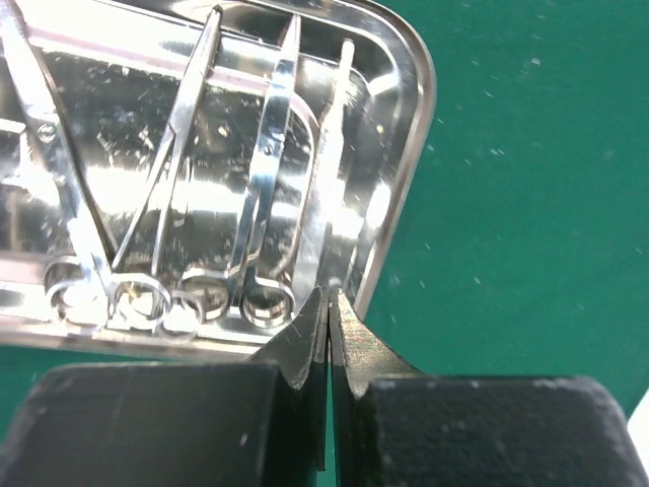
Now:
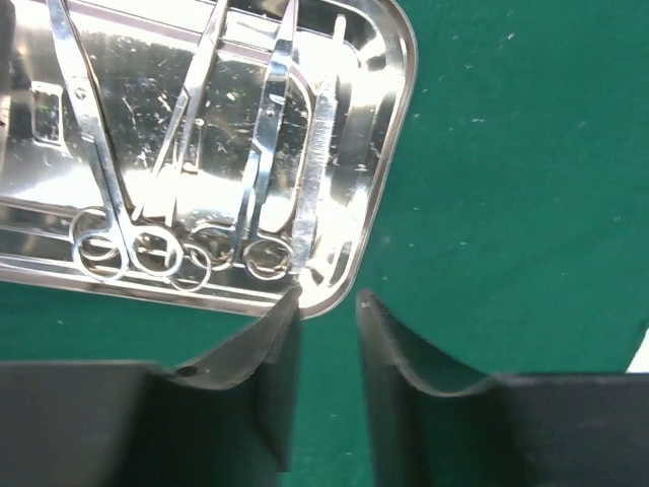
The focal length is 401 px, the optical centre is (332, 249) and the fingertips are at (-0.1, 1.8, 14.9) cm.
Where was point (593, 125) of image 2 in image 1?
[620, 154]
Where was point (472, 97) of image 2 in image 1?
[491, 128]
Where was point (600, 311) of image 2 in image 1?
[617, 345]
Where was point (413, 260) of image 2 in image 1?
[423, 299]
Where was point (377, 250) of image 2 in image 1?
[386, 290]
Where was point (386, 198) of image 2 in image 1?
[397, 236]
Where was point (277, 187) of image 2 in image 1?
[276, 228]
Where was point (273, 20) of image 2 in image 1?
[271, 47]
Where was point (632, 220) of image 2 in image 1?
out of view
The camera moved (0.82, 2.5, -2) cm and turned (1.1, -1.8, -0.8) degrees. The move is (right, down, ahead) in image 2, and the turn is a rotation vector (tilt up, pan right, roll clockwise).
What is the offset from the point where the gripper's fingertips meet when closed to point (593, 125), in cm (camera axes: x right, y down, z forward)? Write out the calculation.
Match in image 1: (620, 154)
Lens distortion: small
Corrected for the turn = (620, 154) rotated by (-1.1, 1.8, 0.8) degrees = (640, 164)
Parallax in x = 640 - 593 = 47 px
Pixels from centre = 640 - 332 = 308 px
Depth = (focal length · move right - pixels from centre · move ahead) / parallax = (401 · 0.82 - 308 · (-2)) / 47 = (328.82 - (-616)) / 47 = 944.82 / 47 = 20.1 cm
Right of the camera ≈ 13.3 cm
Down from the camera ≈ -6.4 cm
Offset = (right, down, depth) - fingertips = (13.3, -6.4, 20.1) - (-0.1, 1.8, 14.9) = (13.4, -8.2, 5.2) cm
Would closing now pinch that exact spot? no
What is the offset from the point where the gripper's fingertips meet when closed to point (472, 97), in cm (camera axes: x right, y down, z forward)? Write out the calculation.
Match in image 1: (491, 128)
Lens distortion: small
Corrected for the turn = (491, 128) rotated by (-1.1, 1.8, 0.8) degrees = (506, 137)
Parallax in y = 137 - 97 = 40 px
Pixels from centre = 137 - 249 = -112 px
Depth = (focal length · move down - pixels from centre · move ahead) / parallax = (401 · 2.5 - (-112) · (-2)) / 40 = (1002.5 - 224) / 40 = 778.5 / 40 = 19.5 cm
Right of the camera = (x - centre x) · depth / focal length = (472 - 332) · 19.5 / 401 = 6.8 cm
Down from the camera = (y - centre y) · depth / focal length = (97 - 249) · 19.5 / 401 = -7.4 cm
Offset = (right, down, depth) - fingertips = (6.8, -7.4, 19.5) - (-0.1, 1.8, 14.9) = (6.9, -9.2, 4.6) cm
Would closing now pinch that exact spot? no
